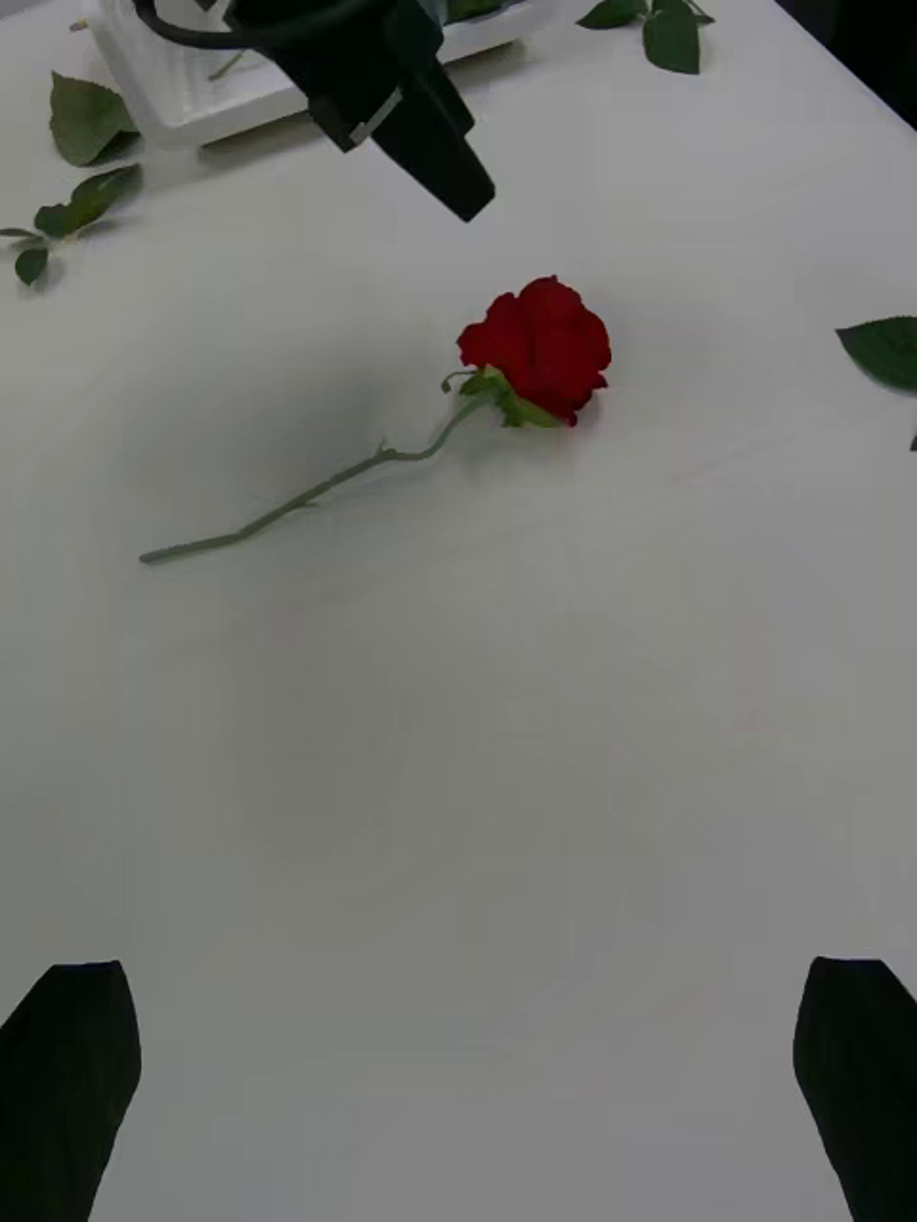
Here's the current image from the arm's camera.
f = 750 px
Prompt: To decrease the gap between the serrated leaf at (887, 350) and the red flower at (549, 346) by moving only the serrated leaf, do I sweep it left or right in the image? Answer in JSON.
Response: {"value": "left"}

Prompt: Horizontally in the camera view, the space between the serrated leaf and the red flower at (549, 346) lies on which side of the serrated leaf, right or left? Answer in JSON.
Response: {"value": "left"}

